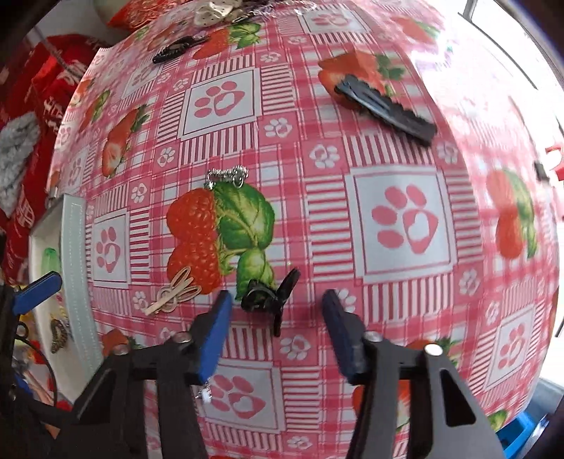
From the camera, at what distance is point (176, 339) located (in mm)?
73

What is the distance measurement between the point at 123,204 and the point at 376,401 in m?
0.225

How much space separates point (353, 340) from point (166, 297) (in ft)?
0.434

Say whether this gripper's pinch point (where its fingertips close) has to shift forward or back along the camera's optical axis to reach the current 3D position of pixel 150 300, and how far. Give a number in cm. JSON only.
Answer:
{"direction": "forward", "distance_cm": 2.2}

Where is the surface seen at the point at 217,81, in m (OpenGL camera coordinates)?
(-0.056, 0.152, -0.160)

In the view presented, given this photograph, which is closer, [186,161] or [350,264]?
[350,264]

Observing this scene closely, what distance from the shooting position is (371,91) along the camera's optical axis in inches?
4.80

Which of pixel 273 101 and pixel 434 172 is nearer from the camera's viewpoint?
pixel 434 172

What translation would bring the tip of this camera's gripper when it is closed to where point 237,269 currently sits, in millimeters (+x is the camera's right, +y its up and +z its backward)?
(-26, 18, -9)

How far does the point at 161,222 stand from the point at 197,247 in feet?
0.136

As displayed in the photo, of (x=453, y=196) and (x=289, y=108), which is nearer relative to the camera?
(x=453, y=196)

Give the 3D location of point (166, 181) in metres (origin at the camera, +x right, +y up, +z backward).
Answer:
(-0.090, 0.049, -0.157)

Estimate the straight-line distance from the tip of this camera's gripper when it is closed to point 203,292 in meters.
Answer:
0.052

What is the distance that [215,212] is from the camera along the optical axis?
14.5 cm

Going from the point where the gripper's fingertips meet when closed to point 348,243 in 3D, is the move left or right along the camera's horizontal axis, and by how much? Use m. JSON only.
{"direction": "right", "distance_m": 0.043}

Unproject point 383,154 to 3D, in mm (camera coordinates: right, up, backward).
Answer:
(72, 58, -124)

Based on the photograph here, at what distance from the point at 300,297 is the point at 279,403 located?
0.272 feet

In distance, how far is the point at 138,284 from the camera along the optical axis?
155 millimetres

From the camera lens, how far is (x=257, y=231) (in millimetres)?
138

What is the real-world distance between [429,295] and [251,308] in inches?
4.42

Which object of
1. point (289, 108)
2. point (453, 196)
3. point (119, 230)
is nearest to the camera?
point (453, 196)

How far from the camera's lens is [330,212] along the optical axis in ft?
0.425

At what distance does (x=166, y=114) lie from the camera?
167mm

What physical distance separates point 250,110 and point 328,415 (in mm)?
238

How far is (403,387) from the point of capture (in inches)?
4.15

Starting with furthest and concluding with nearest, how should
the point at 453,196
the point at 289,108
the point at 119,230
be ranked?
1. the point at 119,230
2. the point at 289,108
3. the point at 453,196

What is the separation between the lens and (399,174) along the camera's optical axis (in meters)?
0.122
